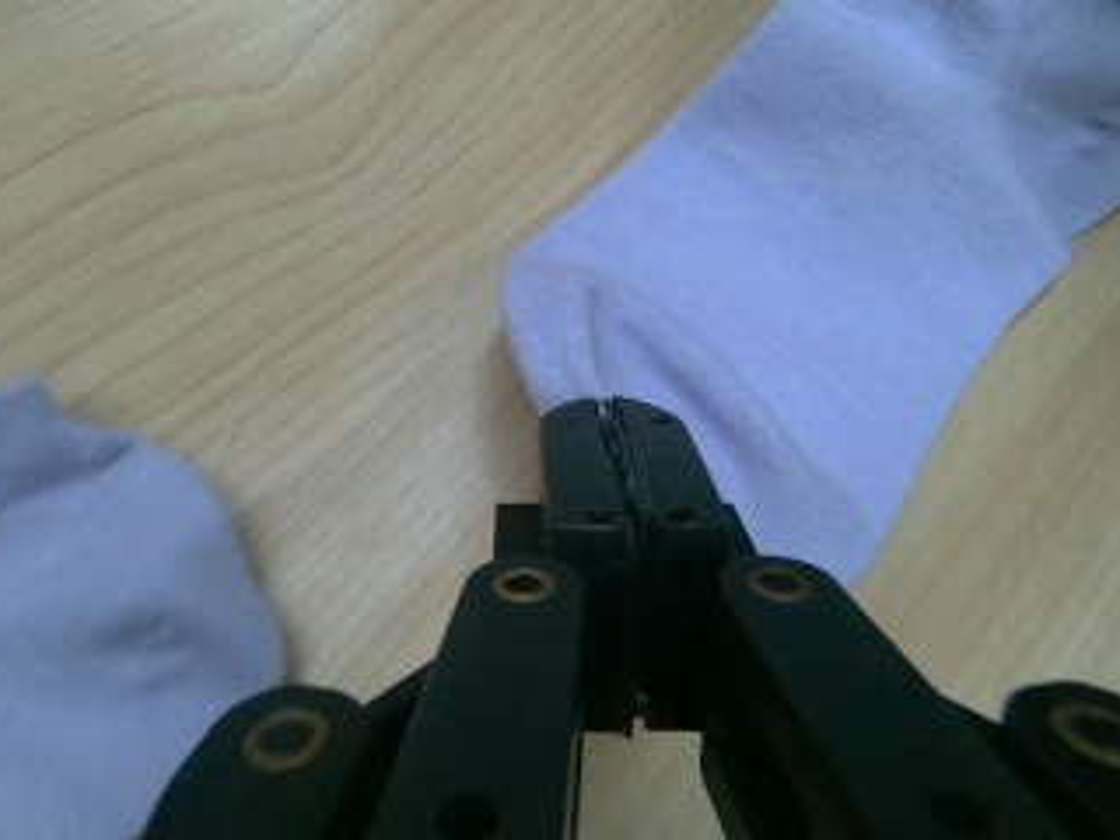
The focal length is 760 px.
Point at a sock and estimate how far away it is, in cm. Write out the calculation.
Pixel: (778, 288)
Edges: (709, 91), (1005, 320)
Size in the image = √((1005 - 709)² + (320 - 91)²) = 374 px
Real size ≈ 8.0 cm
Distance from the camera = focal length × real size / size in the image = 760 × 8.0 / 374 = 16.3 cm
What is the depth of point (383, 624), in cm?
12.6
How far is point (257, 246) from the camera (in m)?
0.149
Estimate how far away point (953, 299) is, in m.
0.161
